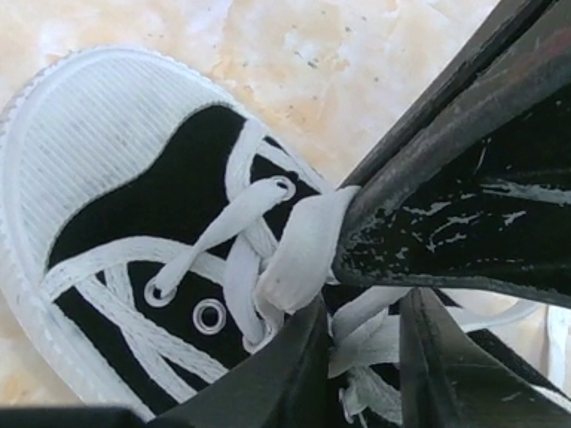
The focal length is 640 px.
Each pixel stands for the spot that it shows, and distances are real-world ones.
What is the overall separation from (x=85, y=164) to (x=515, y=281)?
0.128 metres

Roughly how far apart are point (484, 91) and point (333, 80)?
178 mm

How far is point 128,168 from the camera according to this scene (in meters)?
0.190

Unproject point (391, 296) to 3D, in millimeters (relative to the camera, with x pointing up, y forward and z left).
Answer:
(-20, 152, -26)

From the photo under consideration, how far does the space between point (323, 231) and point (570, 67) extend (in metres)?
0.055

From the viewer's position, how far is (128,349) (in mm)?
173

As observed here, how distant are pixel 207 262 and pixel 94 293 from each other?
0.099ft

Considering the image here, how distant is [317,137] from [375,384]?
123mm

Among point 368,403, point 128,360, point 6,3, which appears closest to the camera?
point 368,403

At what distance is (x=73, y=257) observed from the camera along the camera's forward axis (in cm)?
18.0

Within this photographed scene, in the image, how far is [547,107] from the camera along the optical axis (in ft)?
0.278

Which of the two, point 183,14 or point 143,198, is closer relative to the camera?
point 143,198

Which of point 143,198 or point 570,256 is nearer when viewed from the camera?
point 570,256

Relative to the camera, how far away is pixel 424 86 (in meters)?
0.268

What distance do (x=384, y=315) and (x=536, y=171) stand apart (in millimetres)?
71

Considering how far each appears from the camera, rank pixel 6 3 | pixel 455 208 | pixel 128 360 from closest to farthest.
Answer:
pixel 455 208 < pixel 128 360 < pixel 6 3

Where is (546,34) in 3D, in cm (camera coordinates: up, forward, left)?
(2.3, 7.9, -3.4)

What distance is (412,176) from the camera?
10.0 centimetres

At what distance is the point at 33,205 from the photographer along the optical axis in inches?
7.26

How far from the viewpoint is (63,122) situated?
0.192 meters

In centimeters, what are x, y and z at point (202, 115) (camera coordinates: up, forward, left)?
(3.0, 19.9, 2.4)

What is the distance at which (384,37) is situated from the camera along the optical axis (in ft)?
0.897

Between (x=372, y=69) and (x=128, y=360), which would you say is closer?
(x=128, y=360)
